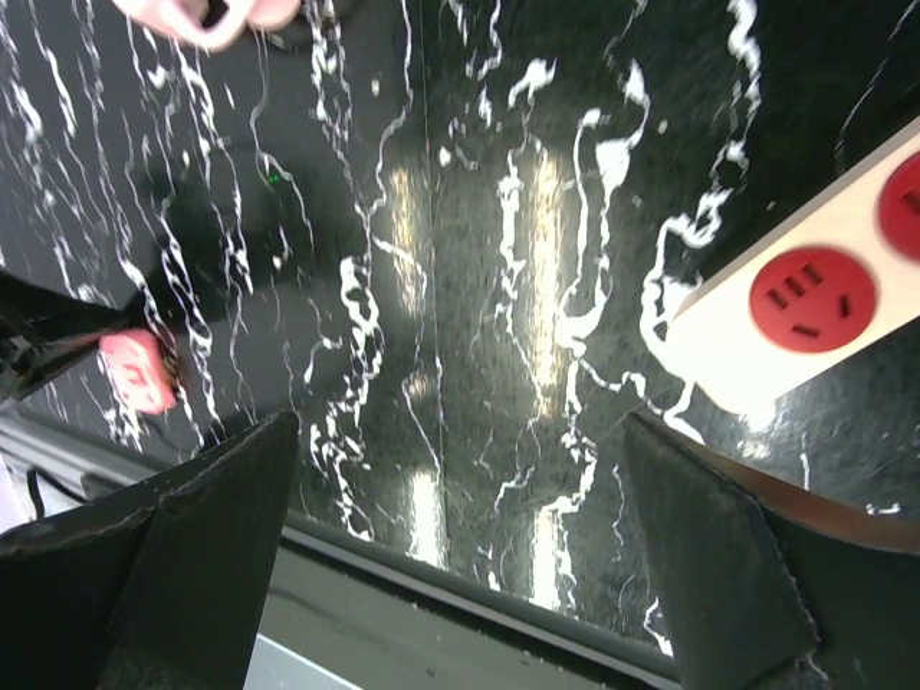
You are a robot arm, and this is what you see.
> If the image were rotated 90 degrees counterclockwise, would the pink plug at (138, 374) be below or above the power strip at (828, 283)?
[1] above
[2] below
[2]
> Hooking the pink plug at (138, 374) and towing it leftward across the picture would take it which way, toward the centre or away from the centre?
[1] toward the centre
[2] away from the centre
[2]
